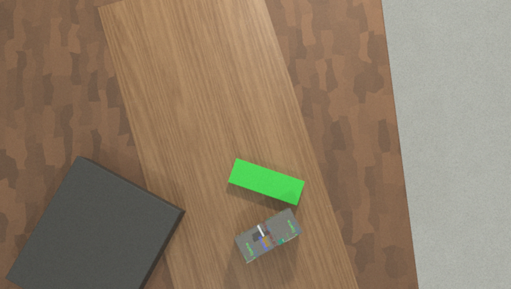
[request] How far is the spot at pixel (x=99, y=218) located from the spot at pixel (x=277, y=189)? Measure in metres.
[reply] 0.209
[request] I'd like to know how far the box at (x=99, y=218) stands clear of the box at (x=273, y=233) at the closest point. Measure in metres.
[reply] 0.068
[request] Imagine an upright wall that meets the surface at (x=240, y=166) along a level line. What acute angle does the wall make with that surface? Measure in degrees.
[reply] 90
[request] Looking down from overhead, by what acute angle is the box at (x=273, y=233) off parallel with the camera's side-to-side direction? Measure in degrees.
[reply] 28
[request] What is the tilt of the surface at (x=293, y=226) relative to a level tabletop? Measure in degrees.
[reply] 0
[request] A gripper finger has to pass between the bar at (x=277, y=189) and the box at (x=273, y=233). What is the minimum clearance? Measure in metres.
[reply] 0.006
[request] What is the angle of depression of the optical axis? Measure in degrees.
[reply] 82
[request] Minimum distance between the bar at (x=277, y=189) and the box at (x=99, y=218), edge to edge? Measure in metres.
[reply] 0.063
